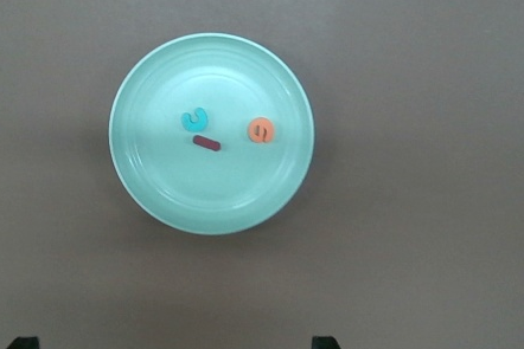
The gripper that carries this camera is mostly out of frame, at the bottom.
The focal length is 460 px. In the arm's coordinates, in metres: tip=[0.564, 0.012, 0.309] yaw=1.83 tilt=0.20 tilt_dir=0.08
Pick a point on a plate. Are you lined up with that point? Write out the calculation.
Plate: at (211, 129)
Spot straight below the gripper: (206, 148)
Error right in the picture ≈ 0.005 m
Error up in the picture ≈ 0.018 m
Picture right, in the arm's axes = (cos(yaw), sin(yaw)) = (cos(1.83), sin(1.83)) = (-0.256, 0.967)
Picture up, in the arm's axes = (-sin(yaw), cos(yaw)) = (-0.967, -0.256)
Move = error right × picture right + error up × picture up = 0.005 × (-0.256, 0.967) + 0.018 × (-0.967, -0.256) = (-0.019, 0.000) m
Target = tip + move = (0.564, 0.012) + (-0.019, 0.000) = (0.545, 0.012) m
Length of the move = √((-0.019)² + 0.000²) = 0.019 m
Lined up (within 0.02 m)? 0.019 < 0.02, so yes
